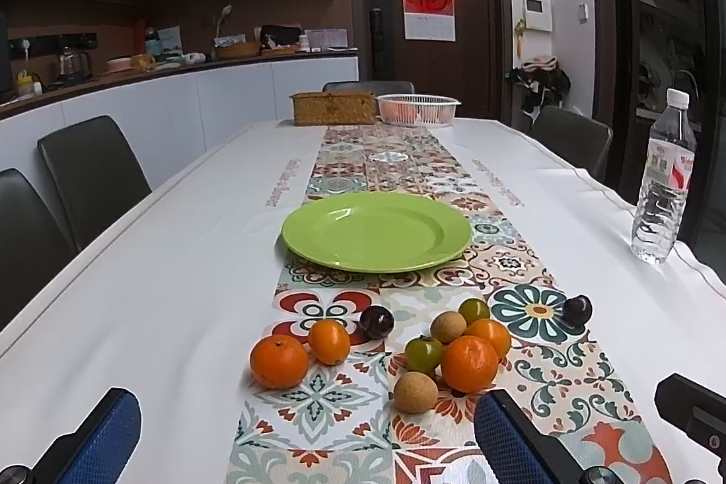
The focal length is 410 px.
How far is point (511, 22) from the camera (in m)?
1.89
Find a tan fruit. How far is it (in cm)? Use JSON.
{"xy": [412, 392], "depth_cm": 24.1}
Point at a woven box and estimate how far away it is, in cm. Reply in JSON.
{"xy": [335, 106], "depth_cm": 116.2}
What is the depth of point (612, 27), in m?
1.29
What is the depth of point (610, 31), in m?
1.31
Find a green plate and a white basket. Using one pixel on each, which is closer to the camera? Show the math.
Green plate: pixel (361, 231), depth ≈ 48.5 cm
White basket: pixel (401, 109), depth ≈ 111.4 cm
Comparison: 48.5 < 111.4
Answer: green plate
